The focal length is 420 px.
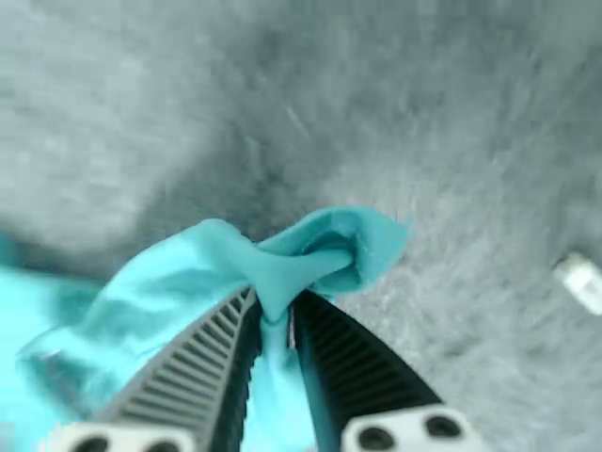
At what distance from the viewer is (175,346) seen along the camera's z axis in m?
0.100

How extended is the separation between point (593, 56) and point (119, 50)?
0.160 meters

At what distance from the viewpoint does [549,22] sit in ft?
0.440

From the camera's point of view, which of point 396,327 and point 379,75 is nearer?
point 379,75

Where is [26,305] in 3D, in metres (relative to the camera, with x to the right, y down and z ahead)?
(-0.116, 0.034, 0.182)

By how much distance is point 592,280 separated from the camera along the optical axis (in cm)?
15.9

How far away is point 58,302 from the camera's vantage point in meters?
0.181

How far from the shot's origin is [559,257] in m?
0.160

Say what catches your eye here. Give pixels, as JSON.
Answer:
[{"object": "teal shirt", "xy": [283, 255]}]

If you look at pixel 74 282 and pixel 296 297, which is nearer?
pixel 296 297

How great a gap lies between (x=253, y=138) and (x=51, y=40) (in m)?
0.082

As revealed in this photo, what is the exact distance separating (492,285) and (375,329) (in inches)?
1.96

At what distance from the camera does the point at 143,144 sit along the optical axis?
0.545 feet

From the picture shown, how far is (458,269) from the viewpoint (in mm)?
167

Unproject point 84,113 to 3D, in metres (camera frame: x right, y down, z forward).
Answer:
(-0.083, -0.044, 0.164)

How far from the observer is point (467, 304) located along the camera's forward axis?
0.563 ft

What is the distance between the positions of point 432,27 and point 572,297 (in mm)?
114

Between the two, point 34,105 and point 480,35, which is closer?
point 480,35
